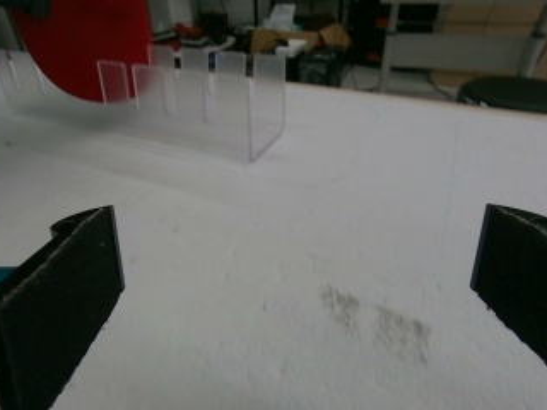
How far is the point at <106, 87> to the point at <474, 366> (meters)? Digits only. 0.319
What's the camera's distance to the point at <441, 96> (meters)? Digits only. 2.253
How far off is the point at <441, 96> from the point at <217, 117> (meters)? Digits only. 2.307
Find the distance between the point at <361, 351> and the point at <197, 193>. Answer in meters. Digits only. 0.151
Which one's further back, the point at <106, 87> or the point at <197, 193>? point at <106, 87>
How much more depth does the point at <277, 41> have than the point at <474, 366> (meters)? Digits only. 1.662
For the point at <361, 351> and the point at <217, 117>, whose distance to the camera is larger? point at <217, 117>
